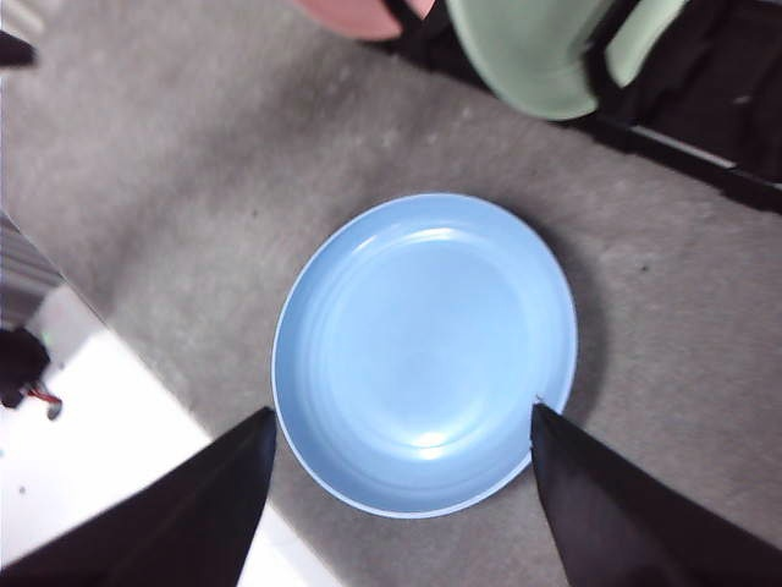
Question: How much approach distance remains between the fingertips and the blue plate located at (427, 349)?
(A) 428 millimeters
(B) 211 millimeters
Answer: (B)

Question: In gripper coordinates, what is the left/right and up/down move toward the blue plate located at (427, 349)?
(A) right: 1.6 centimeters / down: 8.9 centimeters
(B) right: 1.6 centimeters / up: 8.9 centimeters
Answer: (A)

